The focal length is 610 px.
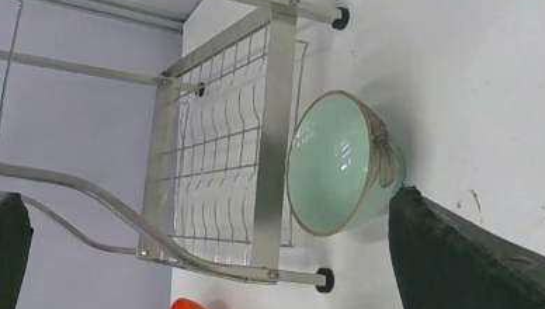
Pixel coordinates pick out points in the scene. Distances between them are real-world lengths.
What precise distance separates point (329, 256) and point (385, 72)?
7.03 inches

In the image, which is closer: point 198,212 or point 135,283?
point 198,212

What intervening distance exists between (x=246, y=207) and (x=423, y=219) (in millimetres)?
609

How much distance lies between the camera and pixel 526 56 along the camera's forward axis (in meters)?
0.422

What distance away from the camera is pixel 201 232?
0.836 meters

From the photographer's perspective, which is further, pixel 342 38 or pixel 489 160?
pixel 342 38

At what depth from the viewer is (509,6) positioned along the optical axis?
0.441 metres

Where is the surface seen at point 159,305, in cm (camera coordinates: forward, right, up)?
(97.2, -18.4, -24.2)

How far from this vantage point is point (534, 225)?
40.0 cm

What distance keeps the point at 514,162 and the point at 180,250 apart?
0.892ft

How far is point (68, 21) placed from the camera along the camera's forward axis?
101.8 centimetres

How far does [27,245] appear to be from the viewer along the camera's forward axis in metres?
0.143

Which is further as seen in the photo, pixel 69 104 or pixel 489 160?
pixel 69 104

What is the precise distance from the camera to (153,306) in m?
0.968

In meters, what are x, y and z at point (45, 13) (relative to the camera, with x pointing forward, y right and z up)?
(1.000, -0.391, 0.243)

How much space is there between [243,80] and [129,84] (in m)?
0.329

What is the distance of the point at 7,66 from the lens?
2.837ft

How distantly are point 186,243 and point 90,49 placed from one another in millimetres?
394

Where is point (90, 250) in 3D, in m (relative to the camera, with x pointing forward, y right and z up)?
(0.943, -0.289, -0.152)

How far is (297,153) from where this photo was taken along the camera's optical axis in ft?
1.819

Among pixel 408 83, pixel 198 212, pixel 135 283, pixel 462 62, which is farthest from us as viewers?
pixel 135 283

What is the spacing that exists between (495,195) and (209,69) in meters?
0.562

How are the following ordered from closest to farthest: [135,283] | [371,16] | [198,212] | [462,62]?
[462,62] < [371,16] < [198,212] < [135,283]
